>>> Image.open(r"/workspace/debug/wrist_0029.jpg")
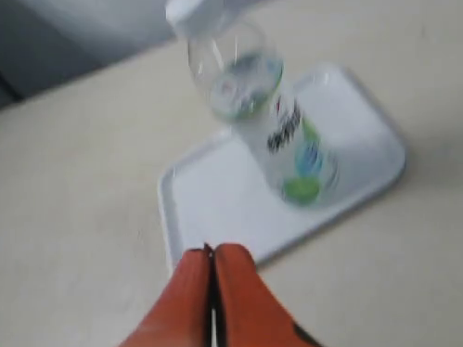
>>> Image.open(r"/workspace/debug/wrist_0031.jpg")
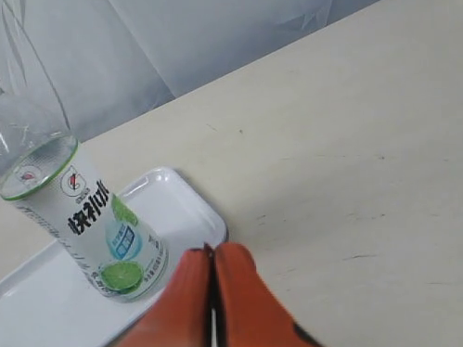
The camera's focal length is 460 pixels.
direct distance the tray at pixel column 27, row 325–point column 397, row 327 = 0.348 meters
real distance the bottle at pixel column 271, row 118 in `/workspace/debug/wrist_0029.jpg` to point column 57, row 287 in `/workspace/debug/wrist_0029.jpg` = 0.385 meters
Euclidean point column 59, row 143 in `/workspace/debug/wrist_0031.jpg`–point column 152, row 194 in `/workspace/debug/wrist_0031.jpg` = 0.209 meters
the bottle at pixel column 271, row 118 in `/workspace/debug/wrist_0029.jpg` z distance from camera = 0.366 meters
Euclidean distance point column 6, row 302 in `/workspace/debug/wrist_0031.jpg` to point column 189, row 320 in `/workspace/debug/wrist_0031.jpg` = 0.493 meters
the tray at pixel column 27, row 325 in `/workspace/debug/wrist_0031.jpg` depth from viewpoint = 0.450 meters
